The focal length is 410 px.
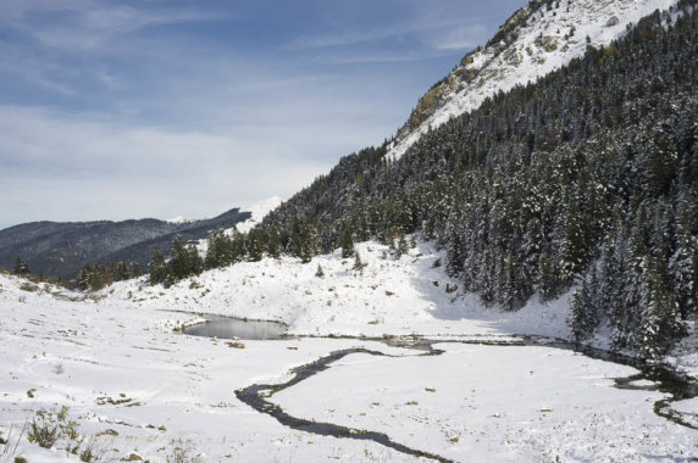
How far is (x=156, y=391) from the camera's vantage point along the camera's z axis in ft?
74.6

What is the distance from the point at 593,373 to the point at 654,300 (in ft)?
38.8

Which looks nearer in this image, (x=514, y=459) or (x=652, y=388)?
(x=514, y=459)

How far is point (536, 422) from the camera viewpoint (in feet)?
69.2

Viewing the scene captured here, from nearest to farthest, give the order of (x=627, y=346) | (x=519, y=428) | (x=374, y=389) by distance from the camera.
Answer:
1. (x=519, y=428)
2. (x=374, y=389)
3. (x=627, y=346)

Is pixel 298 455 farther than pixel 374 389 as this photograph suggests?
No

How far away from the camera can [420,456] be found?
16.7 metres

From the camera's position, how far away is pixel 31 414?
12661 millimetres

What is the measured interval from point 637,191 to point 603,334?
30413mm

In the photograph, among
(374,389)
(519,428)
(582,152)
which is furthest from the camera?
(582,152)

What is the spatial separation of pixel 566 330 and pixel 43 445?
182 ft

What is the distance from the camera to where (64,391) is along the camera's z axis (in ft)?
60.2

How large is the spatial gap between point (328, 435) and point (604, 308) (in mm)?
42959

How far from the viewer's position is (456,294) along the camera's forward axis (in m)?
74.3

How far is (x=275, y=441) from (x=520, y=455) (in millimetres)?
10066

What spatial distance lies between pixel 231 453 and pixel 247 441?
2.32 meters

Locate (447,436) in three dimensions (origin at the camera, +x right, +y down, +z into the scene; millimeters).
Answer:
(4504, 9549, 19144)

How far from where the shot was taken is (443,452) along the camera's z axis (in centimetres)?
1723

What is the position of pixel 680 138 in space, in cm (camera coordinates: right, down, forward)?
(5220, -1463, 6851)

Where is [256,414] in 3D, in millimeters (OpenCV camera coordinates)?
(-4915, 9753, 21413)

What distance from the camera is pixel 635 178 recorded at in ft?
220

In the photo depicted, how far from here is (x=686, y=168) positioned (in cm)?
6301

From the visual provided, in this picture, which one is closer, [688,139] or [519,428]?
[519,428]
